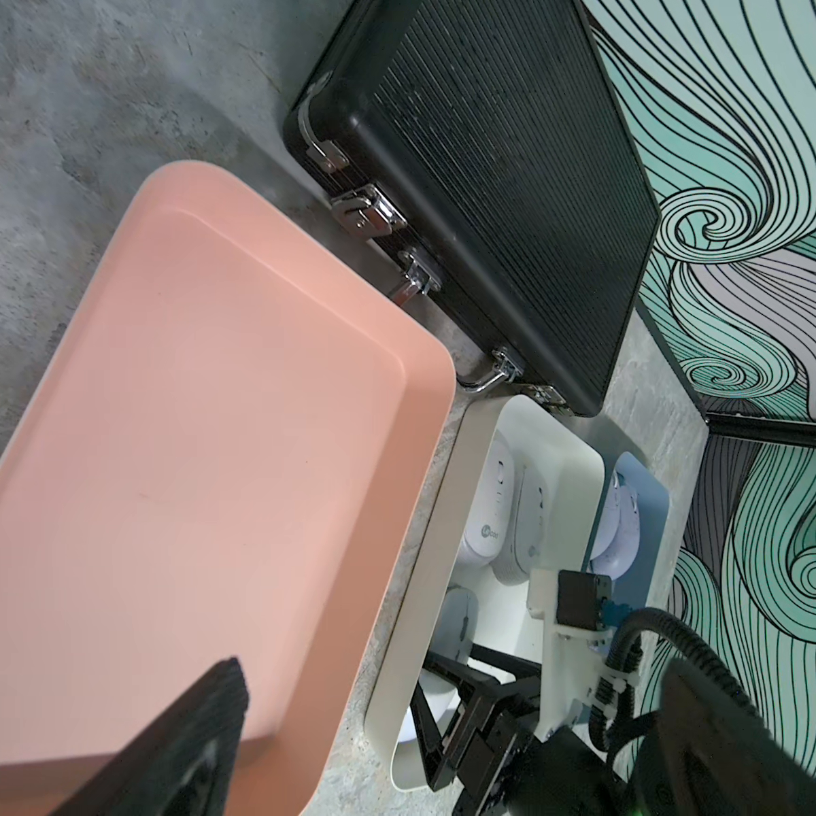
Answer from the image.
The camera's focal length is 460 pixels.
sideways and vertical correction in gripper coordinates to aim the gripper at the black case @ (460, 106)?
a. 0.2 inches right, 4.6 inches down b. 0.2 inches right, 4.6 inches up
b
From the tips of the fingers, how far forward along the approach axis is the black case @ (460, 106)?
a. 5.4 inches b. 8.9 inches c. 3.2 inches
b
